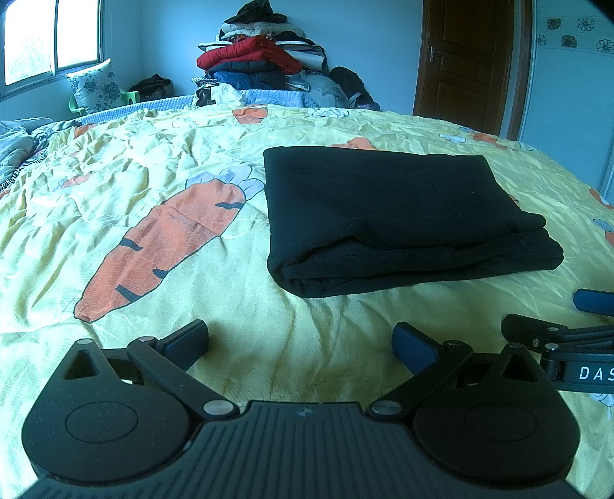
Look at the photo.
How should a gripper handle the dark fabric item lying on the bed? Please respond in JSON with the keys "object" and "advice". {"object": "dark fabric item", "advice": "Grasp it gently by an edge or corner, avoid pinching the bedspread beneath it, and move slowly to prevent bunching."}
Say the depth of the flowered pillow near (96, 86). Measure in cm. Answer in JSON. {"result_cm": 139.9}
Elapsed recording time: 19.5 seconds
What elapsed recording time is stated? The stated elapsed recording time is 19.5 seconds.
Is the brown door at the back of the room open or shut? The brown door appears to be shut.
Depth to the brown door near (468, 61), please. Measure in cm. Answer in JSON. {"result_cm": 168.5}
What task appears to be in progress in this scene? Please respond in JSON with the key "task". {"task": "handling or folding a dark piece of fabric on a bed"}
Is it point (345, 61) or the yellow carrot-print bedspread near (154, 180) that's closer to the camera? Answer in JSON. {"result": "yellow carrot-print bedspread near (154, 180)"}
